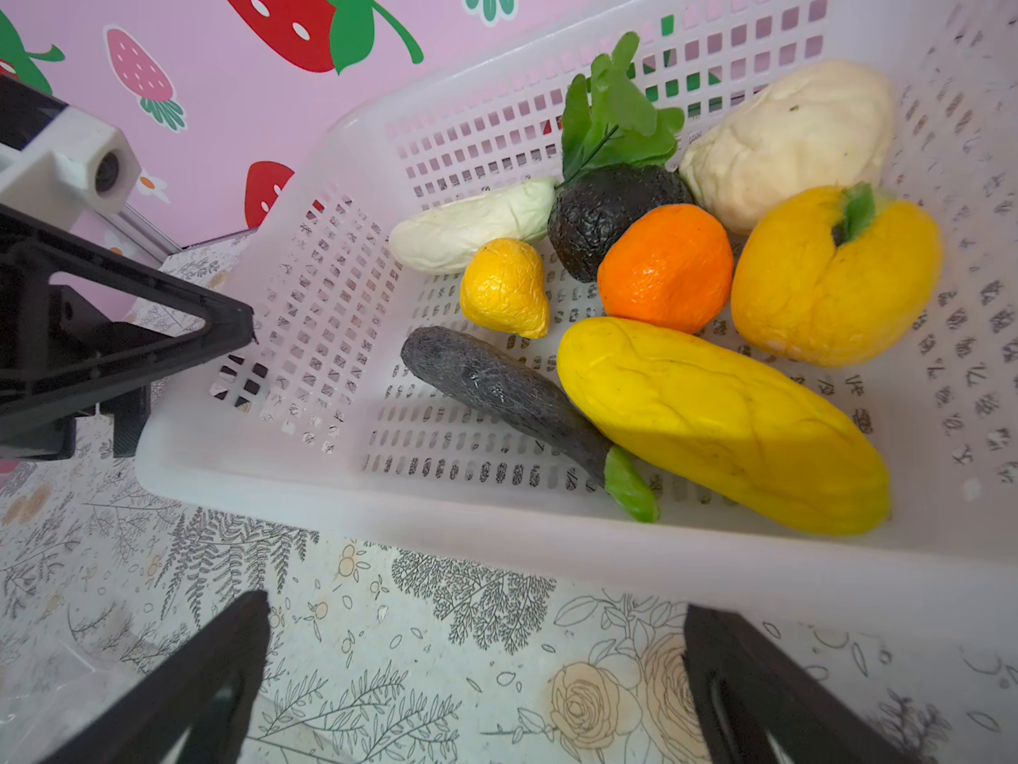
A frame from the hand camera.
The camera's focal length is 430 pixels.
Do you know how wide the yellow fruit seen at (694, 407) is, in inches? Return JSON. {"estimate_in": 1.8}
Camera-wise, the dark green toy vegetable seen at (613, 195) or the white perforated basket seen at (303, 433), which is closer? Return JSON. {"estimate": "dark green toy vegetable"}
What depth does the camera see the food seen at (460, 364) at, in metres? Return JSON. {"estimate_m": 0.224}
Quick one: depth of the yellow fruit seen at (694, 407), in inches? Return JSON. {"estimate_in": 6.0}
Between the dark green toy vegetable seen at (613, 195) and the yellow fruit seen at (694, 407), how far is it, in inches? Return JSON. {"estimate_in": 4.6}
